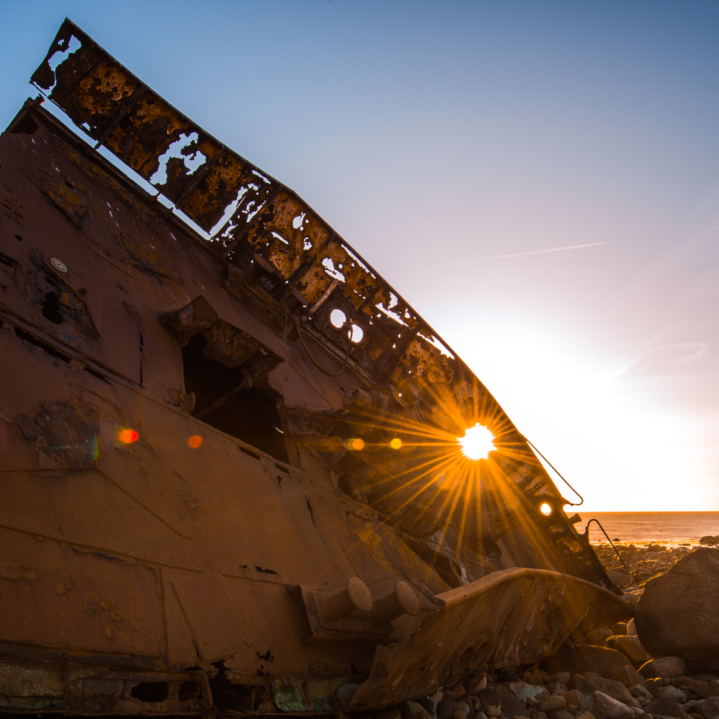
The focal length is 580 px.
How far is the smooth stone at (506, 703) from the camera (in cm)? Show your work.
Edge pixels: (480, 695), (527, 714)
Physical span: about 34.7 cm
Apparent span = sqrt((527 - 480)^2 + (714 - 695)^2) = 51 px
Depth = focal length * physical span / apparent span = 580 * 34.7 / 51 = 394.6 cm
